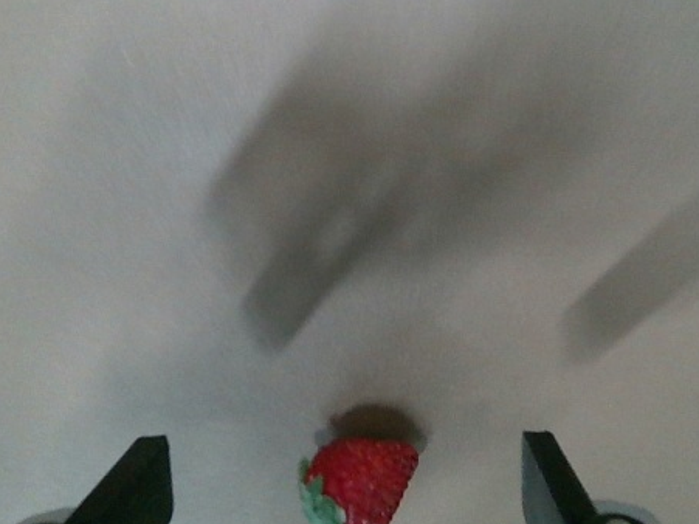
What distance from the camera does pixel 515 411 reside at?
197 millimetres

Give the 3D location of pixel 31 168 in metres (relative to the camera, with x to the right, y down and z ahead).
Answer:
(-0.088, -0.026, 0.171)

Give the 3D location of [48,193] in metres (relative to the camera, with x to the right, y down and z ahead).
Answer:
(-0.085, -0.020, 0.175)

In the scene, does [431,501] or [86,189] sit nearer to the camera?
[86,189]

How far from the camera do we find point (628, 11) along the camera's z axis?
0.128 meters

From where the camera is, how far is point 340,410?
0.206 meters

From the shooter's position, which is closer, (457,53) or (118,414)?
(457,53)

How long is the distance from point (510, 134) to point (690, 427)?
0.119 metres

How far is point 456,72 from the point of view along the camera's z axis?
14.1 cm

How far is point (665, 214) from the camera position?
0.502ft

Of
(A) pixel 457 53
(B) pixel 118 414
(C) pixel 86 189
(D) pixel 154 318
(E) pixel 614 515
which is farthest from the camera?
(B) pixel 118 414

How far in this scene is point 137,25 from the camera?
0.145 m

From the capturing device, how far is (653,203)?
15.2cm

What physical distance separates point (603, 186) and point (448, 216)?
4.1 cm

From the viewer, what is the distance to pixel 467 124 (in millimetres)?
148

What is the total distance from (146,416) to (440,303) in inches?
4.52

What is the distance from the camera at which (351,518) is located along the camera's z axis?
7.63 inches

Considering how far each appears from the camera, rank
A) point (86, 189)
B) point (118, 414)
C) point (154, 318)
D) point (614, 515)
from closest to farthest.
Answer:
point (614, 515)
point (86, 189)
point (154, 318)
point (118, 414)

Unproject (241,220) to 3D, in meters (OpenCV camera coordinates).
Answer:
(-0.030, -0.012, 0.171)

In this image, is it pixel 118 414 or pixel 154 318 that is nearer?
pixel 154 318

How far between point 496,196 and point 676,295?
2.40 inches

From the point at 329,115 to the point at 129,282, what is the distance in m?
0.084

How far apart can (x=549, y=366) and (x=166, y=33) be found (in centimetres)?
14.4
